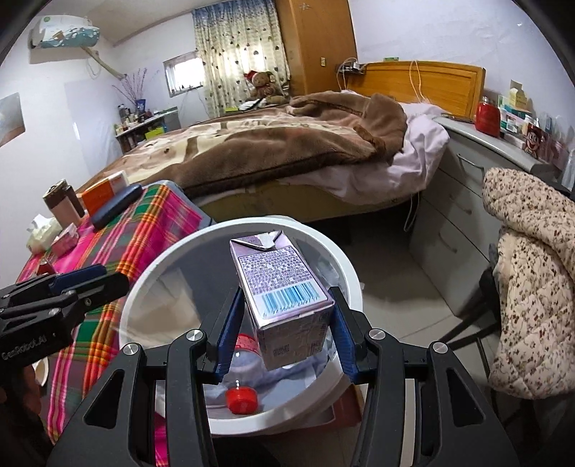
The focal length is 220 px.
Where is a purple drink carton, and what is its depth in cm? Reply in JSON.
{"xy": [290, 307], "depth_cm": 9.3}
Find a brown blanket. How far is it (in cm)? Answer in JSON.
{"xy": [316, 132], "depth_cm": 58.7}
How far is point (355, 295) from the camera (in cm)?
16.9
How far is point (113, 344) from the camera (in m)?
0.16
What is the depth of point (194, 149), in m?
0.90
